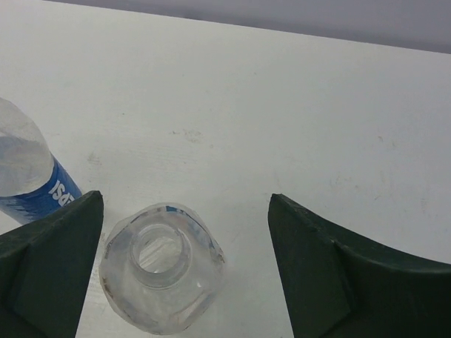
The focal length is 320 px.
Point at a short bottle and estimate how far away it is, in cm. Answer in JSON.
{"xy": [162, 264], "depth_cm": 14.8}
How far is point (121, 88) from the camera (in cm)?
42.8
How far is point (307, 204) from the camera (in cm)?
35.7
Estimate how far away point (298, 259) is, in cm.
10.9
